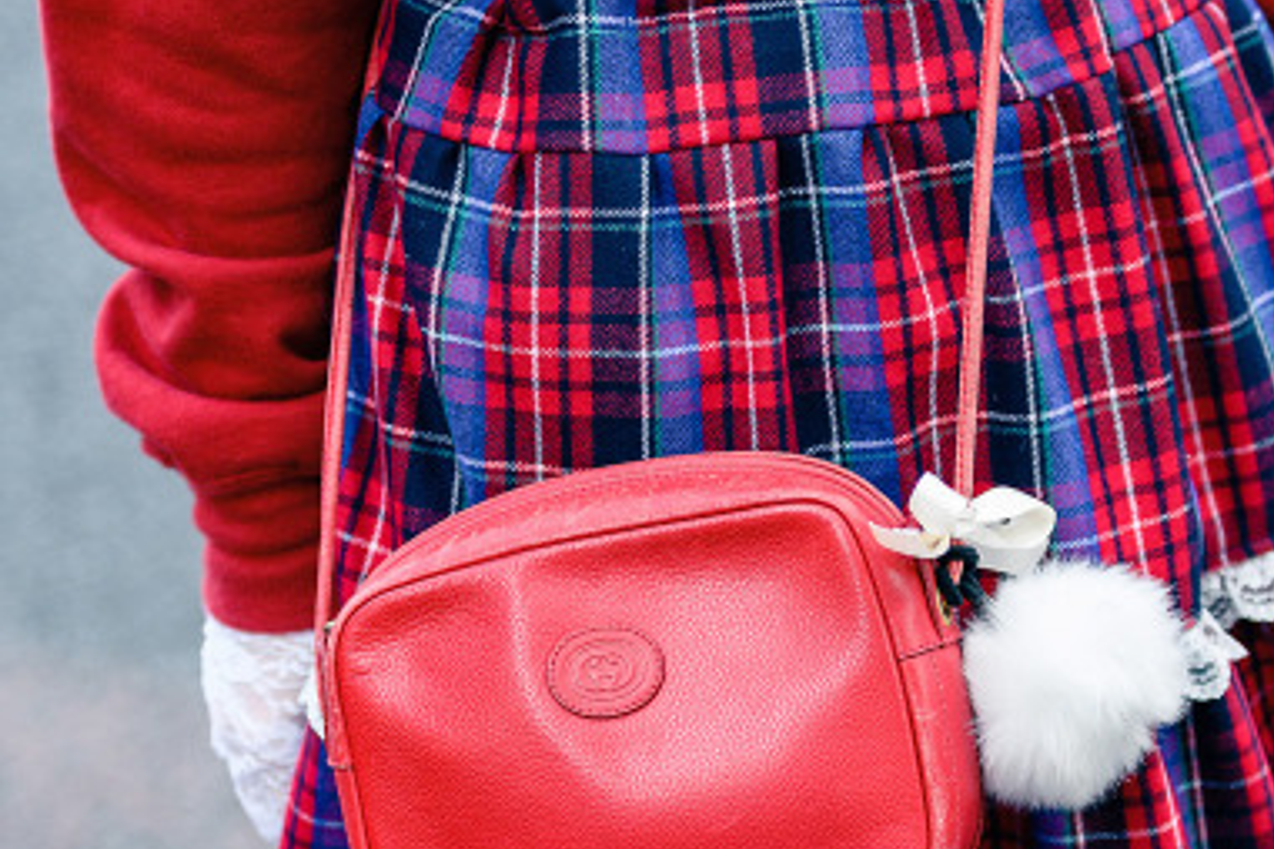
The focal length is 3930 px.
> I need the length of the white ribbon bow located at <978, 526>.
A) 0.06m B) 0.04m
A
> Estimate the distance from the camera to the white pom-pom charm located at <1071, 680>.
A) 1.28m B) 3.13m C) 2.00m
A
> Can I get the width of the white pom-pom charm located at <1071, 680>?
A) 0.04m B) 0.08m
B
> Range to the white ribbon bow located at <978, 526>?
A) 0.57m B) 1.96m C) 1.30m D) 0.86m
C
